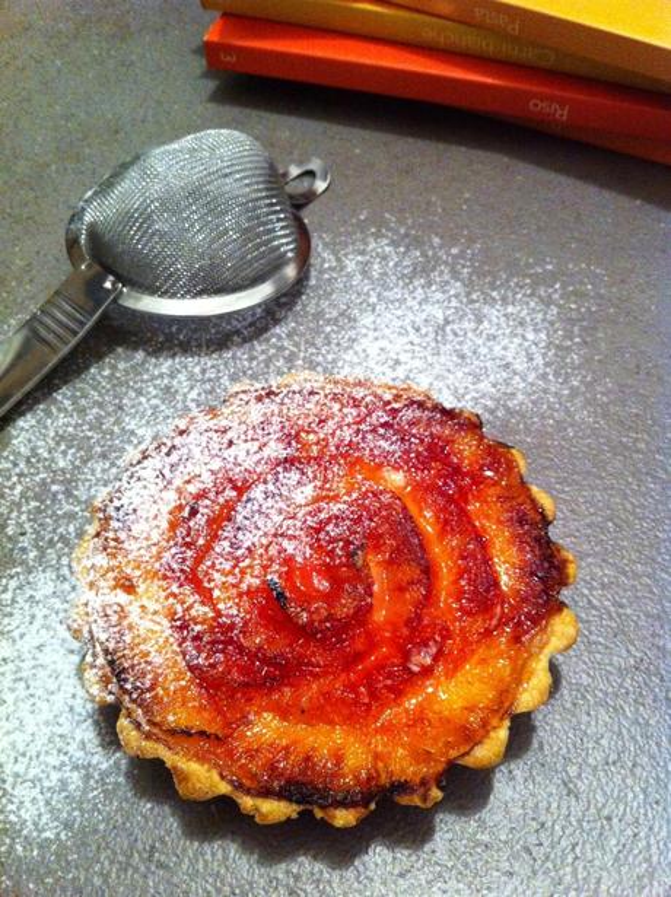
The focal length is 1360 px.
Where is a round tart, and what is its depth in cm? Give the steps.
Position in the image: (321, 598)
Edges: (80, 629), (571, 568)
Apparent size = √((571 - 80)² + (629 - 568)²) = 495 px
True size ≈ 11.8 cm
Distance = focal length × true size / apparent size = 1360 × 11.8 / 495 = 32.4 cm
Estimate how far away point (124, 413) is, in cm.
40.0
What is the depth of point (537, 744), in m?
0.339
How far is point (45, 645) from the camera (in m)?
0.353
